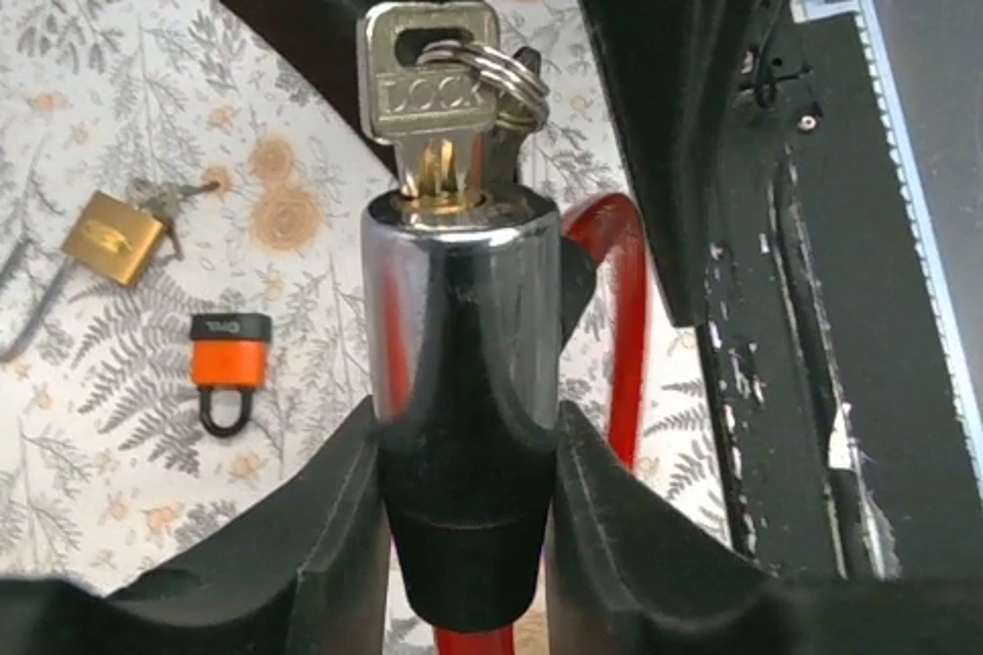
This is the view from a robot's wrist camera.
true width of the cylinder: 23 millimetres
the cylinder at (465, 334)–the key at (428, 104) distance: 26 millimetres
